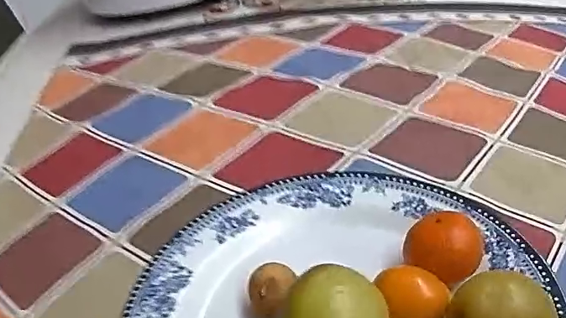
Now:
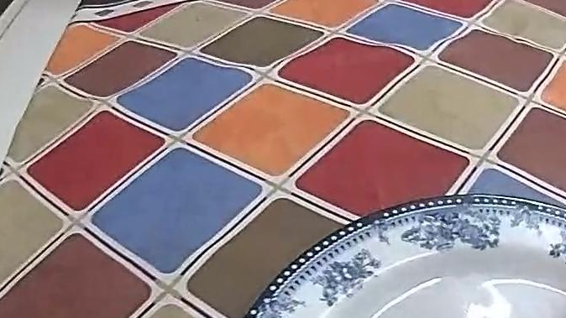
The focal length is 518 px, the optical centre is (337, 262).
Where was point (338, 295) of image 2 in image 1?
[227, 237]
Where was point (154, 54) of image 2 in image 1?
[121, 91]
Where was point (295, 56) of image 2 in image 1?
[228, 90]
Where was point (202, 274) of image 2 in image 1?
[140, 233]
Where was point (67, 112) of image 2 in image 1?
[52, 133]
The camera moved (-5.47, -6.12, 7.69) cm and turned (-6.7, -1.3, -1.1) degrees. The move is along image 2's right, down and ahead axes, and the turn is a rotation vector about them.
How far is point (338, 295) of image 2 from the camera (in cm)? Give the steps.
Same point in image 1: (227, 237)
Lens distortion: small
Without the rotation = (227, 237) rotated by (6.7, 1.3, 1.1) degrees = (239, 174)
Shift in y = 174 − 295 = -121 px
Pixels from centre = 174 − 262 = -88 px
Depth = (focal length × move down − pixels from centre × move ahead) / shift = (518 × (-6.12) − (-88) × 7.69) / (-121) = (-3170.16 − (-676.72)) / (-121) = -2493.44 / (-121) = 20.6 cm
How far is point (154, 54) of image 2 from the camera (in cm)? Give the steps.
Same point in image 1: (121, 91)
Lens distortion: too large to triangulate
Depth by eye ≈ 34.8 cm
